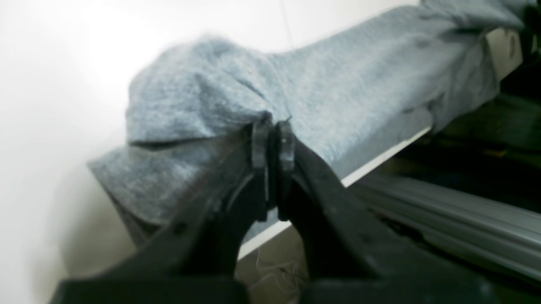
[request] Answer this for the image: the surface at (61, 194) closer to the camera than the surface at (415, 196)?
A) No
B) Yes
[reply] B
[request] Which is farther away in this picture, the surface at (76, 75) or the surface at (297, 11)?
A) the surface at (297, 11)
B) the surface at (76, 75)
[reply] A
[request] Estimate the camera's range to the surface at (43, 17).
A) 59 mm
B) 281 mm
C) 129 mm
D) 27 mm
[reply] C
[request] Let me know whether the surface at (183, 229) is farther from the camera than 140 mm.
A) Yes
B) No
[reply] B
[request] From the camera, how far is the surface at (74, 205)?
A) 297 mm
B) 152 mm
[reply] B
